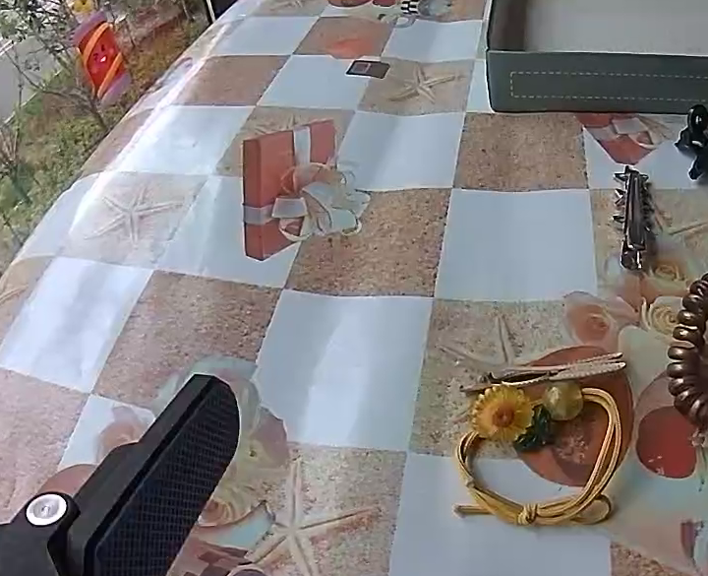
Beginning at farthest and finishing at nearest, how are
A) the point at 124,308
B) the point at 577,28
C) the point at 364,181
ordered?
the point at 577,28 > the point at 364,181 > the point at 124,308

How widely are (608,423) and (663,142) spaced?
172 millimetres

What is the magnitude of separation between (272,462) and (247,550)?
0.107ft

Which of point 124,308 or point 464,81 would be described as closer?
point 124,308

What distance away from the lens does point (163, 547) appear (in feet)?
0.287

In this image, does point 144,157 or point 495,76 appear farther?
point 144,157

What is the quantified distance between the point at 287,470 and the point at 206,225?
13.2cm

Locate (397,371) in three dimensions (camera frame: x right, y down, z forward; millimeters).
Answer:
(15, 30, 215)

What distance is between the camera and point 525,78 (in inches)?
11.53

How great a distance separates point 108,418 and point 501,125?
237 mm

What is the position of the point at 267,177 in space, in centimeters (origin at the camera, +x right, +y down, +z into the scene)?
(-4.4, -5.4, 30.3)

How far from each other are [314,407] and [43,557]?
0.481ft

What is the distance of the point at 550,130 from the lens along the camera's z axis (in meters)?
0.294

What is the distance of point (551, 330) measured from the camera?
21.2 centimetres

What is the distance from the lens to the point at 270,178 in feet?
0.993

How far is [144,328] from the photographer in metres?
0.245

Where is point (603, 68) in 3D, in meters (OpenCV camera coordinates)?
(0.125, -0.111, 0.275)

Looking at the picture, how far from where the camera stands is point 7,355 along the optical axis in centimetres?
24.4

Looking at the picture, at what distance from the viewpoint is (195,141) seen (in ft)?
1.097

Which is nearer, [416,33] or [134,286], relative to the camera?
[134,286]

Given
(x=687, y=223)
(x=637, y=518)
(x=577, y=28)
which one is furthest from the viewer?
(x=577, y=28)

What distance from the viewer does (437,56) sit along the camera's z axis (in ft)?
1.219

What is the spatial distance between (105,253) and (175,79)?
0.173 m
